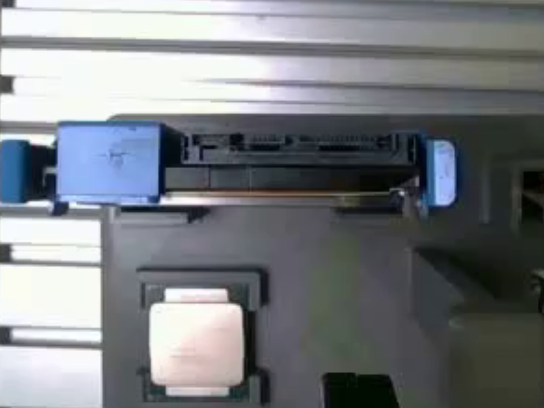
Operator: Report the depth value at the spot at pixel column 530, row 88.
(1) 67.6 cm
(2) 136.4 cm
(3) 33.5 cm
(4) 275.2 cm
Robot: 3
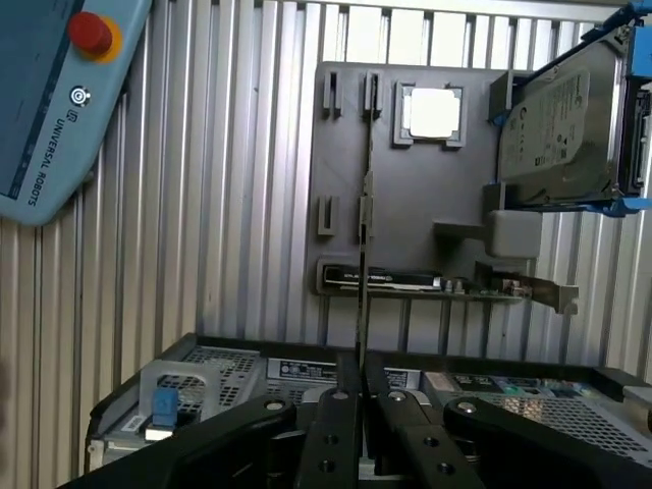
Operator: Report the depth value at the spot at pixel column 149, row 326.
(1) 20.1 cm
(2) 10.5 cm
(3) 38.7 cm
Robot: 3
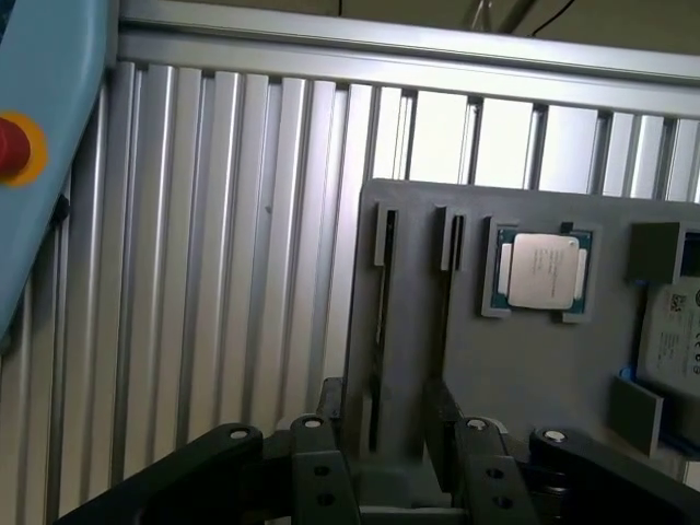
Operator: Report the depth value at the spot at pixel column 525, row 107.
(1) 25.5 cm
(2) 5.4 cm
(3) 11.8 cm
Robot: 1
